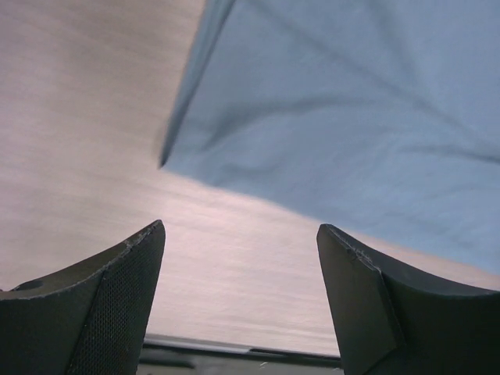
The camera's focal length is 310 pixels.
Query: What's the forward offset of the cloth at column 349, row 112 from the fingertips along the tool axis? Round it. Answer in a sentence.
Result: The fingertips would draw level with the cloth after a forward move of 17 centimetres.
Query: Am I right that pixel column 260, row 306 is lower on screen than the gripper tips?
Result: Yes.
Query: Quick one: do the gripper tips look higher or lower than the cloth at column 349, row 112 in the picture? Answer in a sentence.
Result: The gripper tips are lower in the picture.
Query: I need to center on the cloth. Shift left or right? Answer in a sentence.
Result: Horizontally, the cloth is offset from the gripper to the right.
